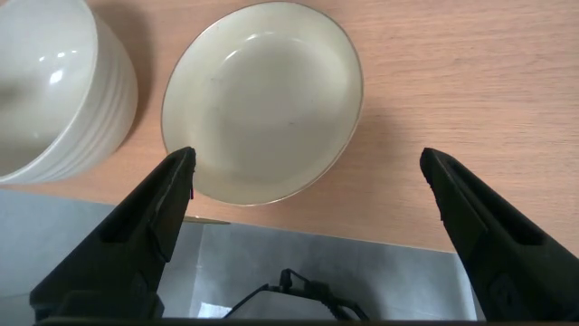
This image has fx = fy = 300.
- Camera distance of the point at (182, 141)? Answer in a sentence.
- The distance between the camera and the point at (182, 141) comes out to 21.7 cm.
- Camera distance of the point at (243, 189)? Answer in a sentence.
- The distance between the camera and the point at (243, 189) comes out to 20.6 cm.
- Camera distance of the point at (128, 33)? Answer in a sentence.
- The distance between the camera and the point at (128, 33) comes out to 30.1 cm.
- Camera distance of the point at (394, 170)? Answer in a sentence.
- The distance between the camera and the point at (394, 170) comes out to 19.0 cm.
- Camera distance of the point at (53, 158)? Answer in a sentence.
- The distance between the camera and the point at (53, 158) comes out to 19.8 cm.
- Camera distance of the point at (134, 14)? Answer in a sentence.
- The distance between the camera and the point at (134, 14) comes out to 30.7 cm.
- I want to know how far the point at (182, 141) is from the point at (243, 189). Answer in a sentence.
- In the real scene, the point at (182, 141) and the point at (243, 189) are separated by 5.9 cm, point to point.
